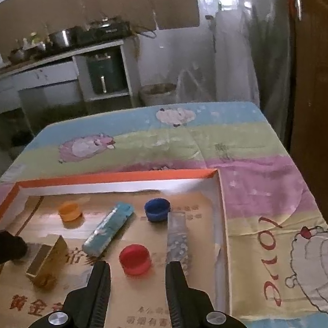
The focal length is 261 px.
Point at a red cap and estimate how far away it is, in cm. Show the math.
Location: (135, 259)
Edges: (130, 244), (139, 276)
Size in pixels = sqrt((139 - 130)**2 + (276 - 244)**2) = 33 px
True size ~ 3.3 cm
Depth = focal length * true size / size in pixels = 261 * 3.3 / 33 = 26.1 cm
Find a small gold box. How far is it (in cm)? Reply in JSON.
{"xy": [47, 262], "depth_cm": 26.5}
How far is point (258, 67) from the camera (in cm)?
131.2
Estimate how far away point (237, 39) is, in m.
1.075
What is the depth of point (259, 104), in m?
1.340
